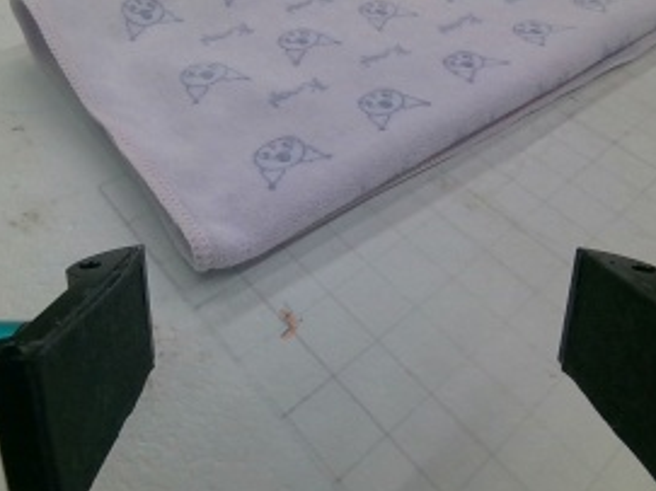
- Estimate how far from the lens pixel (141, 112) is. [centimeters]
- 21.5 cm
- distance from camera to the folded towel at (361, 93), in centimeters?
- 23.2 cm
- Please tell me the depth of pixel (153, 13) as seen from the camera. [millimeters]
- 255 mm
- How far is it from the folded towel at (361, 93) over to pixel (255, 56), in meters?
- 0.055 m
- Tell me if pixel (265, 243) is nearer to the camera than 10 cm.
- nope
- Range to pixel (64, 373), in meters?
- 0.068 m
